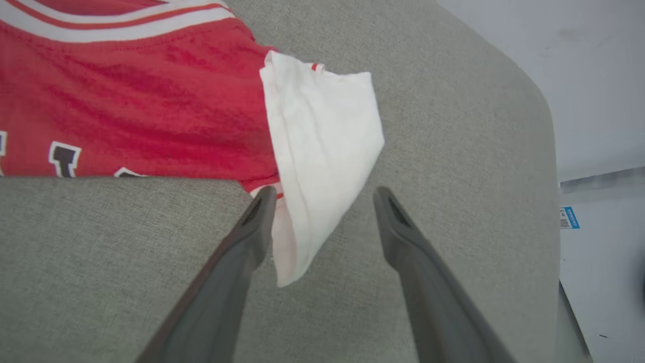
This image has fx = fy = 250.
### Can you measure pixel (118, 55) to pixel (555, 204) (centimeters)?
Best guess: 45.0 centimeters.

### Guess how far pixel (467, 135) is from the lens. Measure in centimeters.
Its depth is about 25.0 centimeters.

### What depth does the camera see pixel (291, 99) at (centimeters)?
That's 12.6 centimeters.

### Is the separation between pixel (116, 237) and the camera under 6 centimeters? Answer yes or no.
no

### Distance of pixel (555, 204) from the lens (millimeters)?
Approximately 300 millimeters.

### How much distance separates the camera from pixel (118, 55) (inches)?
4.9 inches, roughly.

